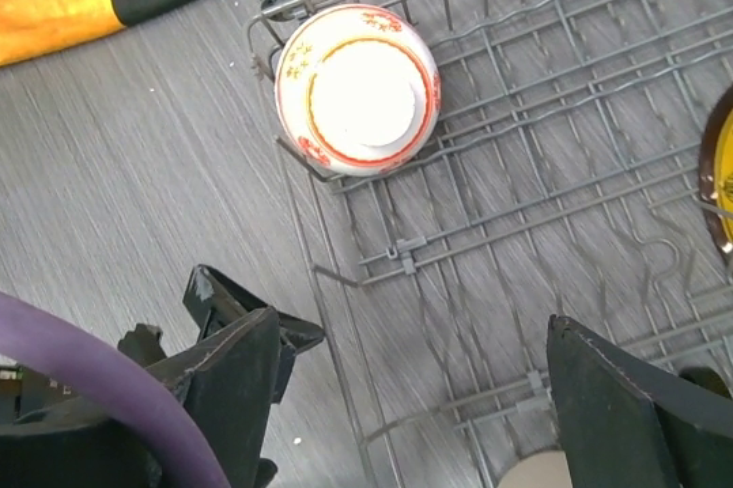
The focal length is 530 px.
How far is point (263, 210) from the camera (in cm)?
41.2
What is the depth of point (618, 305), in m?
0.362
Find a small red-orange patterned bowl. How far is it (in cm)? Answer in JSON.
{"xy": [358, 83], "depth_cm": 31.0}
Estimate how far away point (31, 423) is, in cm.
7.2
